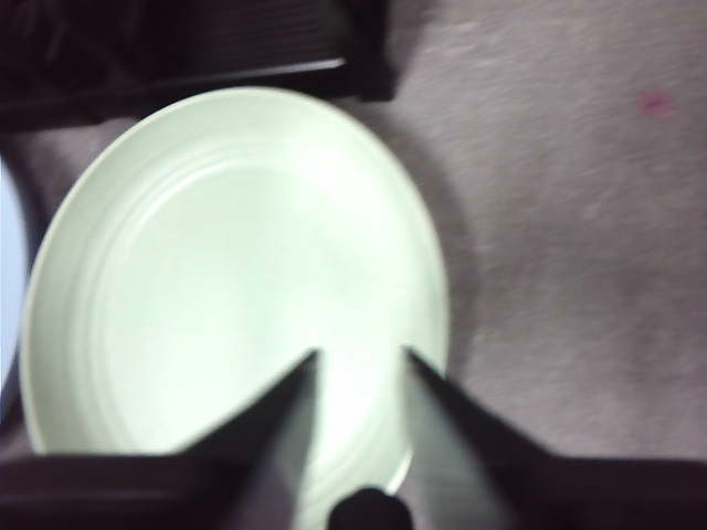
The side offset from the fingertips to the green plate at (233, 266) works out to 6 centimeters to the left.
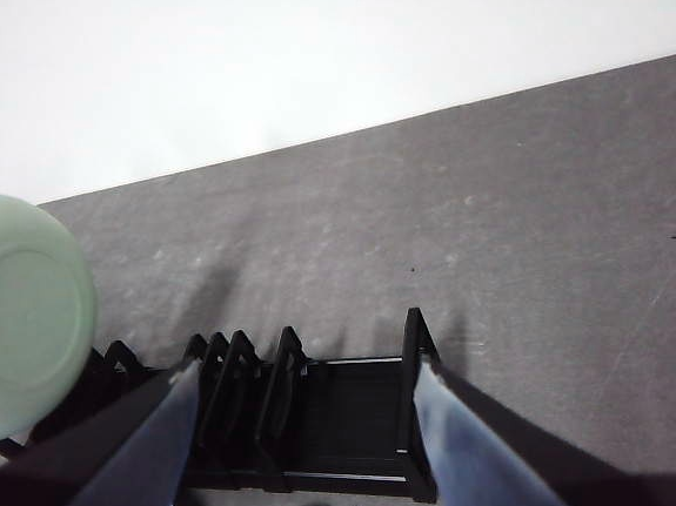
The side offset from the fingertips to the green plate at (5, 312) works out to 21 centimeters to the left.
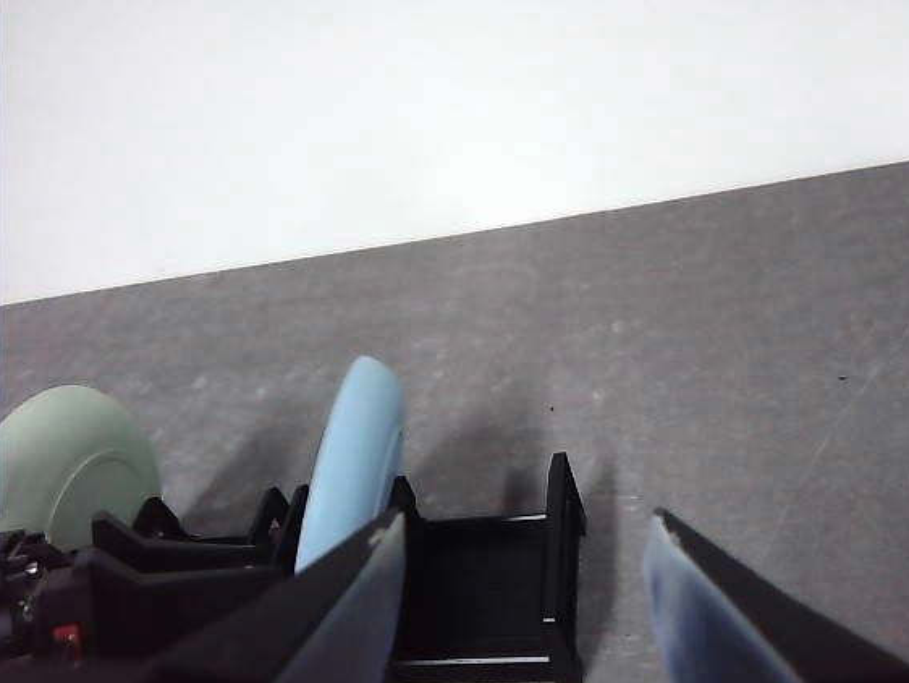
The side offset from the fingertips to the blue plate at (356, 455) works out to 8 centimeters to the left.
